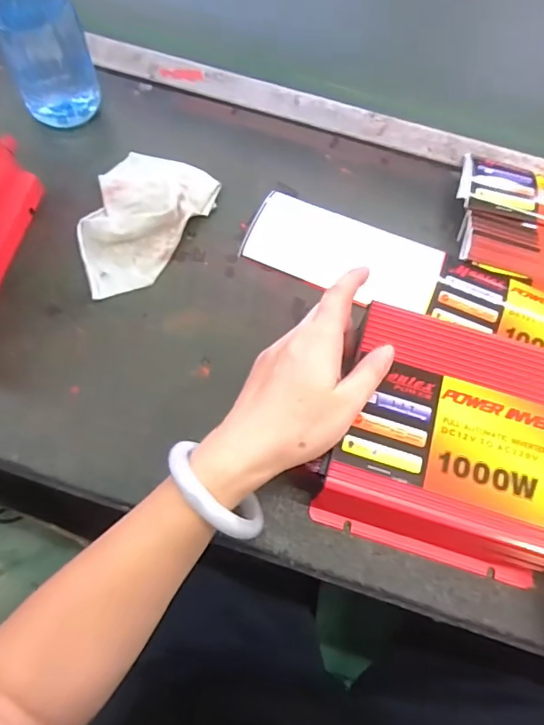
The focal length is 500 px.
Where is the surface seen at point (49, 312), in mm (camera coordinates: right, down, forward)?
(-185, -42, 416)

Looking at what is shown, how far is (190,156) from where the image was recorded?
0.480 m

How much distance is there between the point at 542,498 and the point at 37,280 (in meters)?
0.416

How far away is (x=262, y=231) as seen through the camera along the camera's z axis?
1.493 feet

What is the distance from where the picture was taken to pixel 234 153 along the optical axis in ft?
1.605

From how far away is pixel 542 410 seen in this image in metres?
0.341

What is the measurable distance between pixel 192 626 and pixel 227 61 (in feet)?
2.915

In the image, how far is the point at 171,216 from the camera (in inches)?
17.43

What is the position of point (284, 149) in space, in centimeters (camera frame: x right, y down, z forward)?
(1.3, -21.1, 49.6)

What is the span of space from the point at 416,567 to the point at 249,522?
14.3cm

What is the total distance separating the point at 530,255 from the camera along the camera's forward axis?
44.2 cm

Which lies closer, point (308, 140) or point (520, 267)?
point (520, 267)

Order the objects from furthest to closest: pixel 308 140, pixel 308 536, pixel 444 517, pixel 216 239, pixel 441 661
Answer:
pixel 441 661, pixel 308 140, pixel 216 239, pixel 308 536, pixel 444 517

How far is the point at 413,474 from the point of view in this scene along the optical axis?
0.322 metres

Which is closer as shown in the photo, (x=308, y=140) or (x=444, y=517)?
(x=444, y=517)

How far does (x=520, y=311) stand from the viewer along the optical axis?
43.2cm

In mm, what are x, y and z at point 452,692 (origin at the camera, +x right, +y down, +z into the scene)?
(201, 368, 557)

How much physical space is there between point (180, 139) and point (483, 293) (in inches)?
12.61

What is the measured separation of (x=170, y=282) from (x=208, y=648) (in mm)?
332

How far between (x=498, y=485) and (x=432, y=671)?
14.77 inches

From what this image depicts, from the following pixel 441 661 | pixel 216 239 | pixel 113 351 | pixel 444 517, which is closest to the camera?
pixel 444 517

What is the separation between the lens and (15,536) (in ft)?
3.265

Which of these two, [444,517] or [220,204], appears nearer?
[444,517]
